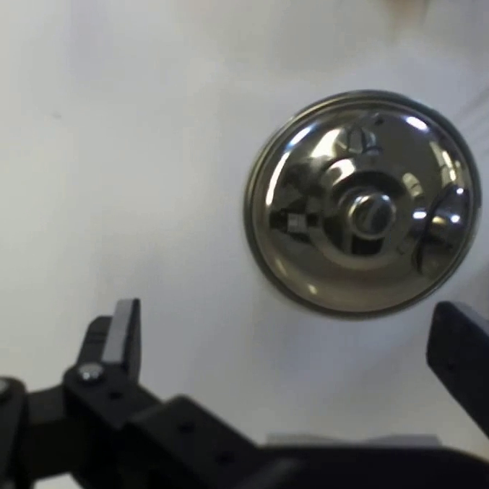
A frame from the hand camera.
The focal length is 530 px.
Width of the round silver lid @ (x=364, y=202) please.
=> About 9.4 cm, judging by the image.
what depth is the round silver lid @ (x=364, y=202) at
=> 21.4 cm or so.
